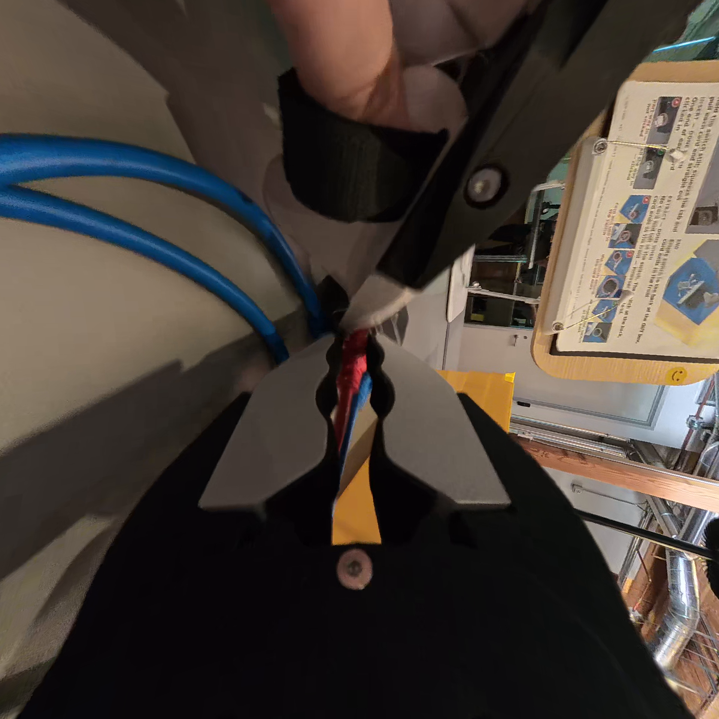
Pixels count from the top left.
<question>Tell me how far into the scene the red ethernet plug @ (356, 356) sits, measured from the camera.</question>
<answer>Approximately 137 millimeters</answer>
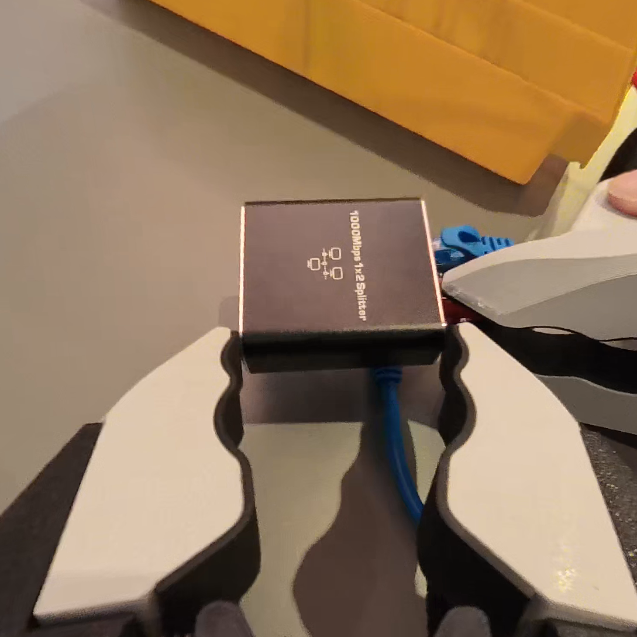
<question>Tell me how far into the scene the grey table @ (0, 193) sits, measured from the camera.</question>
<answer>Approximately 213 millimeters</answer>
